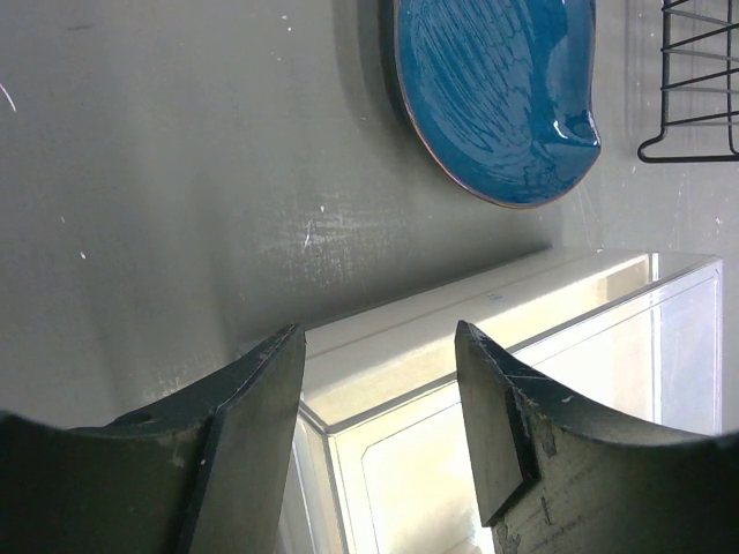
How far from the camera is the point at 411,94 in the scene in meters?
0.22

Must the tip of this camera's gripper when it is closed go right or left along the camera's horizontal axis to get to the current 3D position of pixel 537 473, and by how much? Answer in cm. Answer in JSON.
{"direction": "right", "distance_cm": 2.5}

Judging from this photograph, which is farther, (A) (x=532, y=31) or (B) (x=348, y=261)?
(A) (x=532, y=31)

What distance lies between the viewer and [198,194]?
195 millimetres

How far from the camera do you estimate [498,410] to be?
95 mm

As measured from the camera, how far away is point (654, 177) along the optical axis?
14.83 inches

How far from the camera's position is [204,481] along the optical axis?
67 mm

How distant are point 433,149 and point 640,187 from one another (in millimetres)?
242

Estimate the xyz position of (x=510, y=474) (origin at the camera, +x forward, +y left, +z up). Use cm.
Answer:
(8.6, -2.6, -3.8)

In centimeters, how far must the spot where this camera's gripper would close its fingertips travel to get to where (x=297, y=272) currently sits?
8.6

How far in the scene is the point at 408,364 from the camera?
0.19m

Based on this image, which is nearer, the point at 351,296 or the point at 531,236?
the point at 351,296

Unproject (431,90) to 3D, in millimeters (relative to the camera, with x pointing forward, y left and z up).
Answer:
(240, -30, 100)

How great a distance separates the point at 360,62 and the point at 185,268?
133 millimetres

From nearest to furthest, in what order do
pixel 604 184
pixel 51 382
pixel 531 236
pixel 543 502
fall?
pixel 543 502
pixel 51 382
pixel 531 236
pixel 604 184

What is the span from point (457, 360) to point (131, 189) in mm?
145

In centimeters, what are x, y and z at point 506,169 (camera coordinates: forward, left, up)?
(25.7, -7.5, 6.2)

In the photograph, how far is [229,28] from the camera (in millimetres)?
193

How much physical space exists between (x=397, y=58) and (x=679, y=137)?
319mm

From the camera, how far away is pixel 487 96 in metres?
0.26

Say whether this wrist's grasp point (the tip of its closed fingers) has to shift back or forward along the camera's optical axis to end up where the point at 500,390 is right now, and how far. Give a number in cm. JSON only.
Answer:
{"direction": "back", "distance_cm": 5.6}

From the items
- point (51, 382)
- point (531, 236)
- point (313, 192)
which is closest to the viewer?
point (51, 382)

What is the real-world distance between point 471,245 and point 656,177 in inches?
8.47

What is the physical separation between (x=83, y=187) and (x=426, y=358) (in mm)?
154

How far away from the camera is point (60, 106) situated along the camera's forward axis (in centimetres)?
16.6

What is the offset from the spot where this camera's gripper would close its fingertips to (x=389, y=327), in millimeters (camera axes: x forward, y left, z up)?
(72, -6, -5)

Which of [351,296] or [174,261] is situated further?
[351,296]
